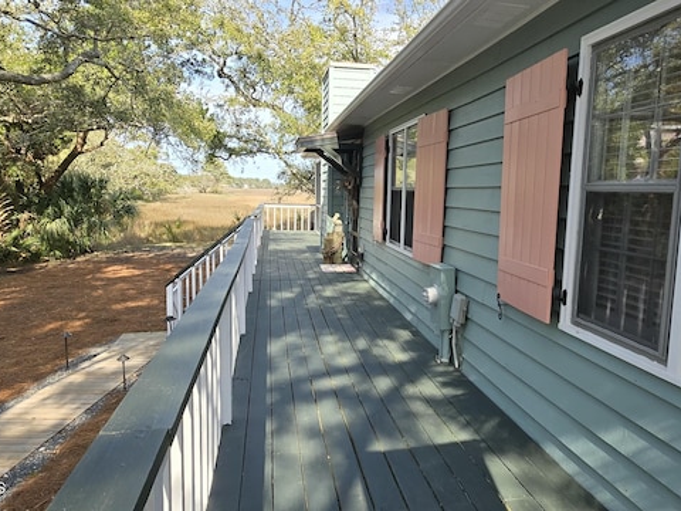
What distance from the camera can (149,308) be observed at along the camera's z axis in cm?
841

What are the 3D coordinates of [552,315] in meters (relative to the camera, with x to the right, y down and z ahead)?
(1.03, 0.29, 2.38)

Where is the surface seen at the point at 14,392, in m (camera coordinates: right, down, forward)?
(-3.07, 1.29, 4.86)

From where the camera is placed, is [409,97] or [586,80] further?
[409,97]

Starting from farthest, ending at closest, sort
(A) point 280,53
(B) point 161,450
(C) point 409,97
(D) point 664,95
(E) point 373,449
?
(A) point 280,53, (C) point 409,97, (E) point 373,449, (D) point 664,95, (B) point 161,450

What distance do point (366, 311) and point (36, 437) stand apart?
299 cm

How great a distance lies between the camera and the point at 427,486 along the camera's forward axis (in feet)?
7.04

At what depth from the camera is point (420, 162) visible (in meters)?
4.35

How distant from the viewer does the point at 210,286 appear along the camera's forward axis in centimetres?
249

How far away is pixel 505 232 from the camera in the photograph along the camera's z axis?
2.76 m

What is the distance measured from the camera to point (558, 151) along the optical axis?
7.37 feet

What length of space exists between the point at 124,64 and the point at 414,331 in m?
8.78

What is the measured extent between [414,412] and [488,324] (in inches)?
29.4

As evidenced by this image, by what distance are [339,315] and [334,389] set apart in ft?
6.00

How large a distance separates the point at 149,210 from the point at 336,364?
799 inches

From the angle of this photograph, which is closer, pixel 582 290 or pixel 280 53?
pixel 582 290

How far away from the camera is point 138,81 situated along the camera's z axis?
34.2 feet

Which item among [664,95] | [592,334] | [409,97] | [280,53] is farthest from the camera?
[280,53]

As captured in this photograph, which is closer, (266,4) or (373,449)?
(373,449)

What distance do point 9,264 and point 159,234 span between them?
5.76m

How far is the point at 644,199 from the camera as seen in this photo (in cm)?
181

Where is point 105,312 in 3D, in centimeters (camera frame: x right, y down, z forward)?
(-373, 92, 815)

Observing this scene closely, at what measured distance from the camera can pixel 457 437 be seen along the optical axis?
2.56 m
